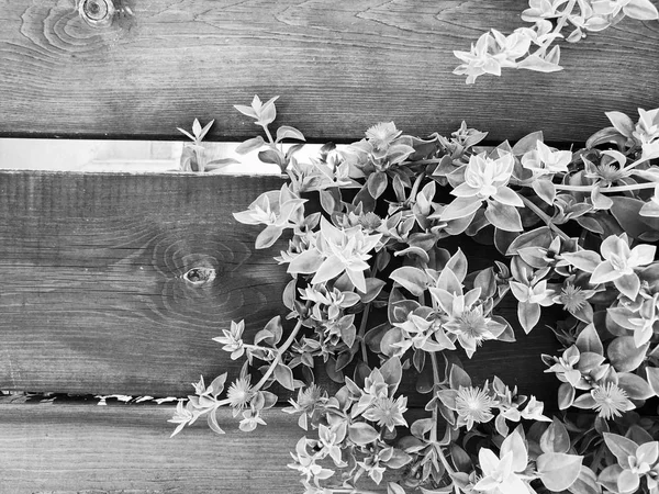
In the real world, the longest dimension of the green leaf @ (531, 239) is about 25 mm.
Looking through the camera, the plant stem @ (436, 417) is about 464 mm away.
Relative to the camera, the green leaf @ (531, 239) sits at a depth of 441 mm.
